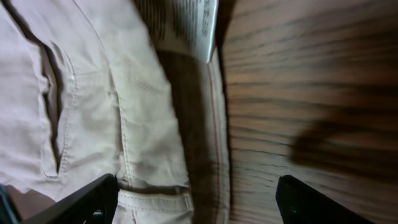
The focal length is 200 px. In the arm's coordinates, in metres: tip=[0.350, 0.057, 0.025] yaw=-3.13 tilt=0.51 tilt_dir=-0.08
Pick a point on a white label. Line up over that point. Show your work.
White label: pixel (187, 25)
Spot straight below the gripper: (223, 152)
Offset right in the picture ≈ -0.022 m
Offset up in the picture ≈ 0.070 m
Picture right, in the arm's axes = (cos(yaw), sin(yaw)) = (cos(-3.13), sin(-3.13)) = (-1.000, -0.012)
Picture up, in the arm's axes = (-sin(yaw), cos(yaw)) = (0.012, -1.000)
Move = offset right × picture right + offset up × picture up = -0.022 × (-1.000, -0.012) + 0.070 × (0.012, -1.000) = (0.023, -0.070) m
New position = tip + move = (0.350, 0.057) + (0.023, -0.070) = (0.373, -0.013) m
Distance to move = √(0.023² + (-0.070)²) = 0.074 m
Already lined up (within 0.02 m)? 0.074 ≥ 0.02, so no
